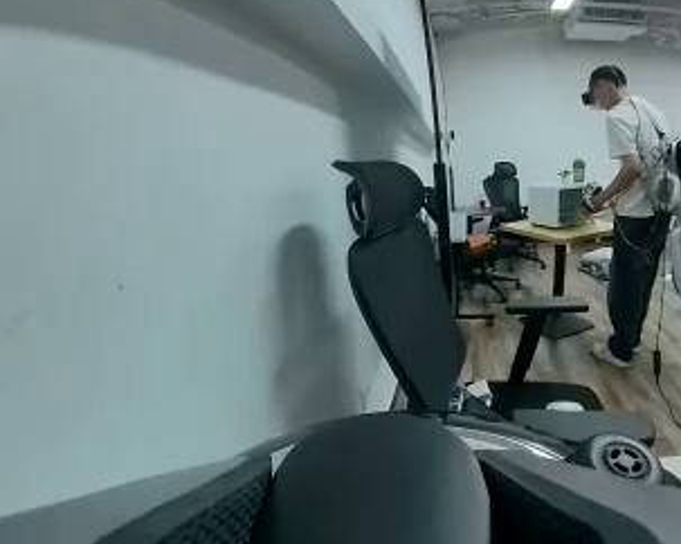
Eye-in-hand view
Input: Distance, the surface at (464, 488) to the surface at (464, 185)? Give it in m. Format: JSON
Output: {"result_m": 4.451}
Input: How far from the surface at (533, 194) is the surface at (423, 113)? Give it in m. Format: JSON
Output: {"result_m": 0.861}
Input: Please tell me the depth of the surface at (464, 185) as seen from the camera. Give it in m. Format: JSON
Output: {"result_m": 4.100}
